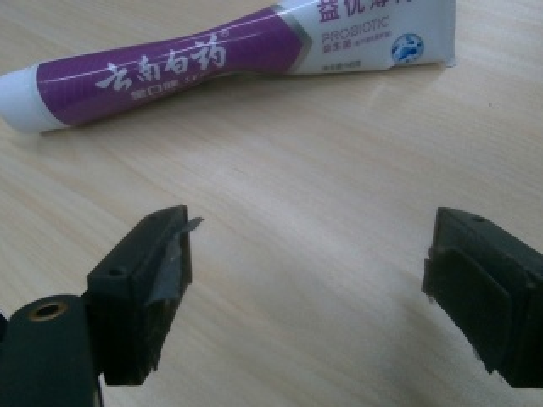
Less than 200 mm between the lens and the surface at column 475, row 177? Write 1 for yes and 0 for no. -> 1
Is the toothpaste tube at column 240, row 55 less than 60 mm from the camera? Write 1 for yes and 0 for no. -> 0
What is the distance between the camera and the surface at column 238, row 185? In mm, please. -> Approximately 149 mm.
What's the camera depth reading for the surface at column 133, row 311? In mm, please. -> Approximately 64 mm.
